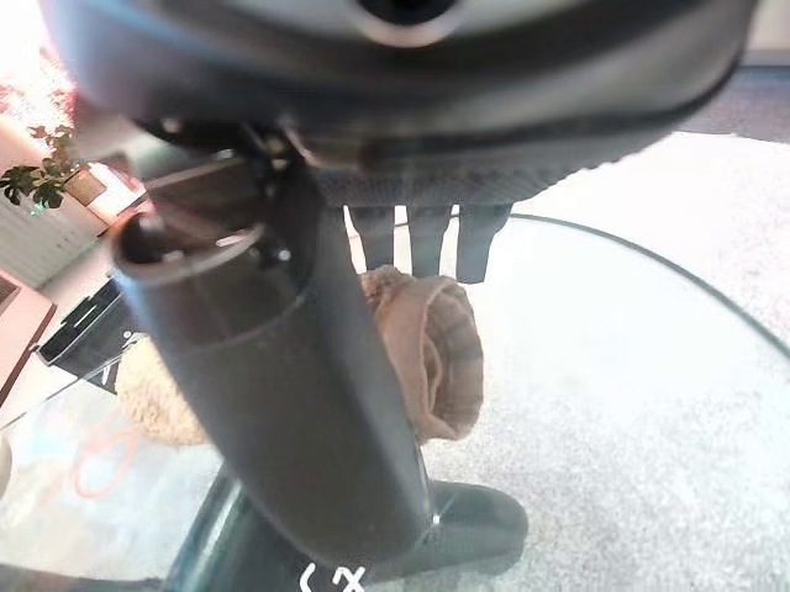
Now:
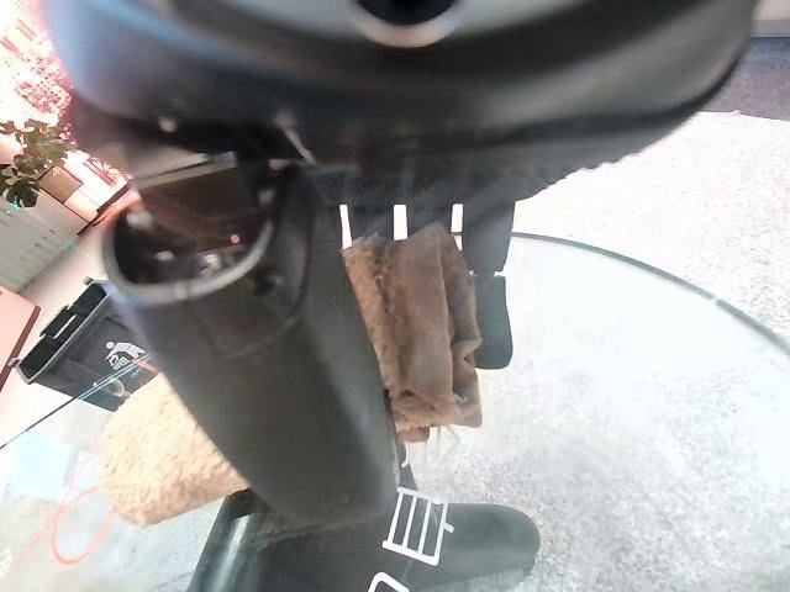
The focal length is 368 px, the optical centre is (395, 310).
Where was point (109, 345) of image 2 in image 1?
[126, 335]
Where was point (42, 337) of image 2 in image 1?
[63, 325]
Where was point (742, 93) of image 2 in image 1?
[739, 117]
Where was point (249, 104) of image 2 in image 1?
on the gripper
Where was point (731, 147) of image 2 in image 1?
[726, 166]
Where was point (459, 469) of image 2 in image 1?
[454, 461]
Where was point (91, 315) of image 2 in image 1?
[111, 305]
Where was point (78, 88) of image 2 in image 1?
on the gripper
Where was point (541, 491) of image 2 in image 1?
[532, 483]
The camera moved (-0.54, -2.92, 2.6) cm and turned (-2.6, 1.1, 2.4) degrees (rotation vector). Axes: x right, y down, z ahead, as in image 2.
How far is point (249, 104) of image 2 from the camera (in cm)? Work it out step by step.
Same point in image 1: it moves with the camera, so can't triangulate
Depth by eye ~ 4.7 cm
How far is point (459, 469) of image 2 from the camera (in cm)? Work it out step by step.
Same point in image 1: (454, 461)
Lens distortion: small
Without the rotation = (454, 461) rotated by (2.6, -1.1, -2.4) degrees = (452, 439)
Shift in y = 439 - 469 = -30 px
Pixels from centre = 439 - 310 = 129 px
Depth = (focal length * move down - pixels from centre * move ahead) / shift = (368 * (-2.92) - 129 * 2.6) / (-30) = (-1074.56 - 335.4) / (-30) = -1409.96 / (-30) = 47.0 cm
